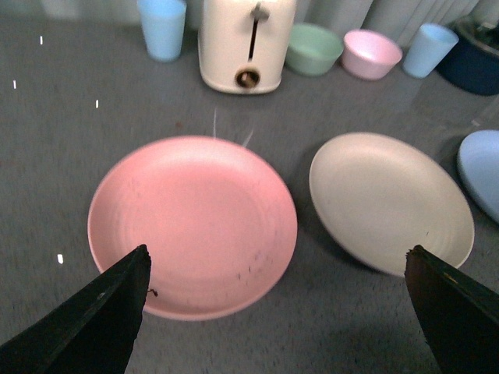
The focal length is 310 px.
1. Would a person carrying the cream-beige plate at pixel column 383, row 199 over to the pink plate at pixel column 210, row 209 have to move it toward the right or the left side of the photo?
left
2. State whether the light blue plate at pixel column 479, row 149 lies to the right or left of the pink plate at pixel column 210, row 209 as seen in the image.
right
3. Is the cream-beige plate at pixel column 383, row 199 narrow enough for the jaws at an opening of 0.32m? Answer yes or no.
Yes
